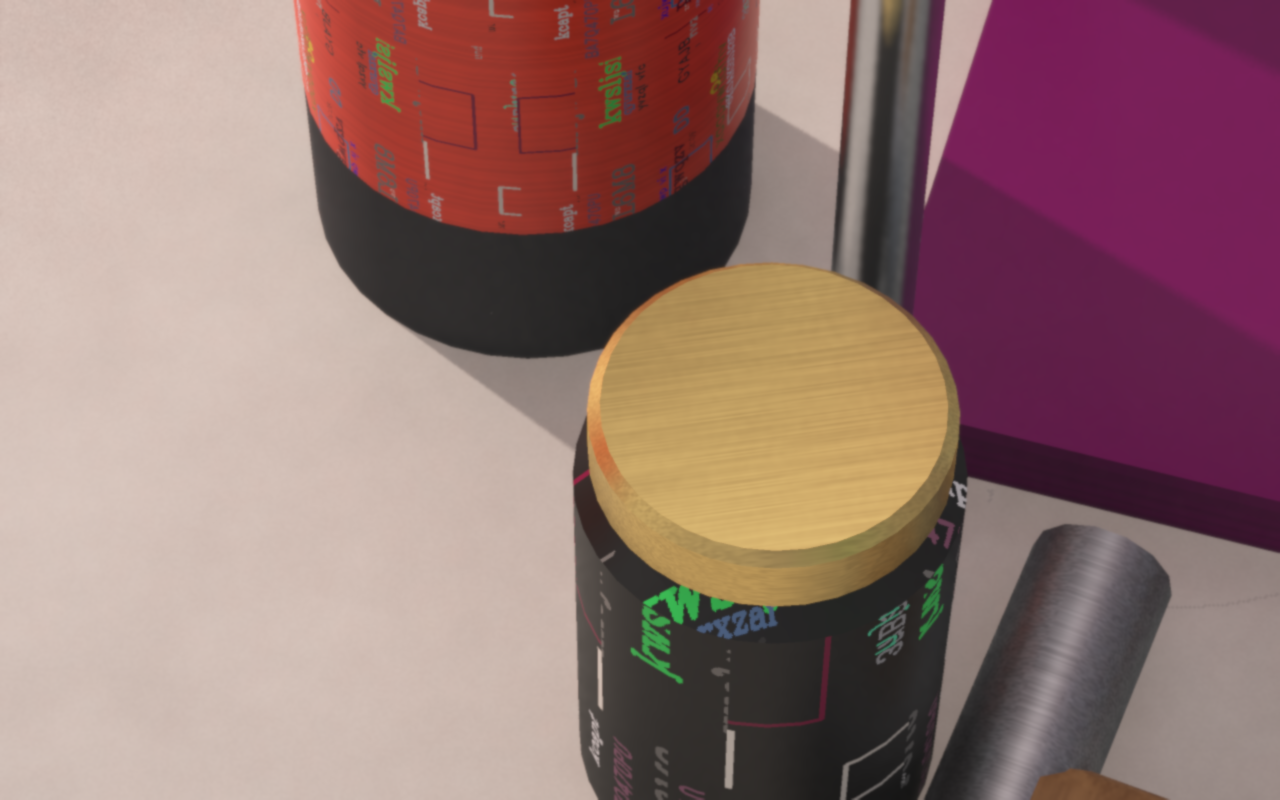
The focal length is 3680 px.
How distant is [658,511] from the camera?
56.9cm

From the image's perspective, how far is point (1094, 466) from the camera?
0.69 metres

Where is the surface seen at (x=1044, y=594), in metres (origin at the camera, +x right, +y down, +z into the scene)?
(0.073, 0.035, 0.659)

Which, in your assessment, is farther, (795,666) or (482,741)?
(482,741)

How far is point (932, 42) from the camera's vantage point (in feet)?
1.97

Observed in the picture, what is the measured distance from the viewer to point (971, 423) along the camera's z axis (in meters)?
0.69

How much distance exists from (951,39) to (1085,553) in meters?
0.15

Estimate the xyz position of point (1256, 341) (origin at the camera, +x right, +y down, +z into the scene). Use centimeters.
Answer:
(11.8, -1.1, 70.1)

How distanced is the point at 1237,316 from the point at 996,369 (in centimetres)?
4.9

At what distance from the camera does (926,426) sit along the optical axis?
0.58 meters

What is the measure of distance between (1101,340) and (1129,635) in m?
0.07

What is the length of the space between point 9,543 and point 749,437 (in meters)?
0.18

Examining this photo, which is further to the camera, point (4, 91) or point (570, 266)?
point (4, 91)

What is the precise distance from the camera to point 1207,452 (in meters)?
0.69

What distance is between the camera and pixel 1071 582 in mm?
659

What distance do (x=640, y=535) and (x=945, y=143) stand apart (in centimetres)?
20.1

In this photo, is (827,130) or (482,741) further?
(827,130)

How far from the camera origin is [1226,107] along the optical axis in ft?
2.41

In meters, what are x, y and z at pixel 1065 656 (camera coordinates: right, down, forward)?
(0.075, 0.045, 0.650)

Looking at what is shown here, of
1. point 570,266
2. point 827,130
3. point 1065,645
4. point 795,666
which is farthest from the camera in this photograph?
point 827,130

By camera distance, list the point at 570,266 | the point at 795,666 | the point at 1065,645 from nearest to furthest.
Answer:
the point at 795,666 < the point at 1065,645 < the point at 570,266

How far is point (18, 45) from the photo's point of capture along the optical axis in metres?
0.77

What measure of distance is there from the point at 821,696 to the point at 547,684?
0.312 feet
